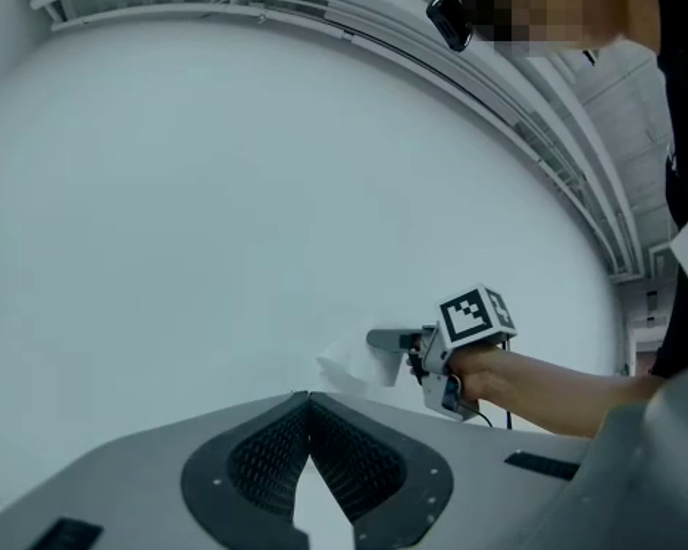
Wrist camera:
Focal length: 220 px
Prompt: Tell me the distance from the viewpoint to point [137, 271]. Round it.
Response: approximately 35 centimetres

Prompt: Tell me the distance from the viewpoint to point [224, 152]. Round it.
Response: approximately 49 centimetres

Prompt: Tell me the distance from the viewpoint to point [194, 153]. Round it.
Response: approximately 46 centimetres

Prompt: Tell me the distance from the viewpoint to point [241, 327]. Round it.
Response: approximately 42 centimetres

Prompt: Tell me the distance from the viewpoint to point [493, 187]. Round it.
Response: approximately 95 centimetres

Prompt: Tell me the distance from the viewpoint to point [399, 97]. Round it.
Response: approximately 86 centimetres

